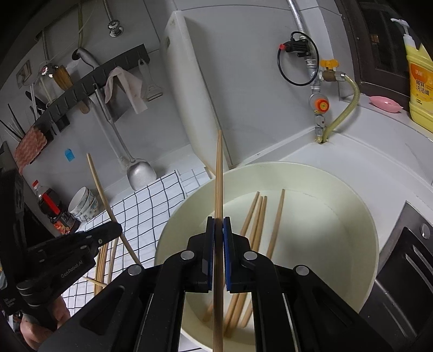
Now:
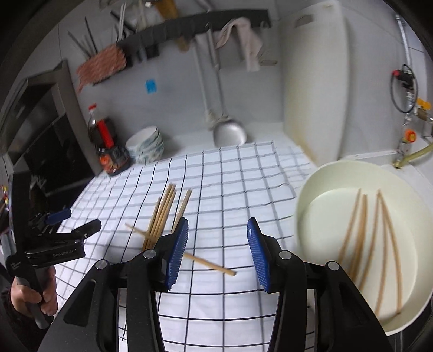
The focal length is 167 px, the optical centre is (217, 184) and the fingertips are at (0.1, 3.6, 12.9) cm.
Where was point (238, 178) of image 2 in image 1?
[149, 216]
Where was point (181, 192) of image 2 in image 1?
[112, 240]
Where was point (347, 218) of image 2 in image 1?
[240, 228]
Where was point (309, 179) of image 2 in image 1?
[183, 205]
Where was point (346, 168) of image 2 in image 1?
[225, 180]
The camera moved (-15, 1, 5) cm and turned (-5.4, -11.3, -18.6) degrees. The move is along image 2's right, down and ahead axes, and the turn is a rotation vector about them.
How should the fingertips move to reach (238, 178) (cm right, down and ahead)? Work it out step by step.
Same point in image 1: (149, 216)
Lens distortion: too large to triangulate
Estimated depth ≈ 37.6 cm
Right of the camera ≈ 4.7 cm
Down from the camera ≈ -1.5 cm
From the fingertips = (right, down, depth) − fingertips = (4.7, -1.5, 37.6) − (0.1, 3.6, 12.9) = (4.6, -5.1, 24.7) cm
Between the fingers? no
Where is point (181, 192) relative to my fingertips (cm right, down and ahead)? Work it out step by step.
Same point in image 1: (112, 240)
Lens distortion: too large to triangulate
Estimated depth ≈ 37.4 cm
Right of the camera ≈ -8.2 cm
Down from the camera ≈ 1.7 cm
From the fingertips = (right, down, depth) − fingertips = (-8.2, 1.7, 37.4) − (0.1, 3.6, 12.9) = (-8.3, -1.9, 24.5) cm
Between the fingers? no
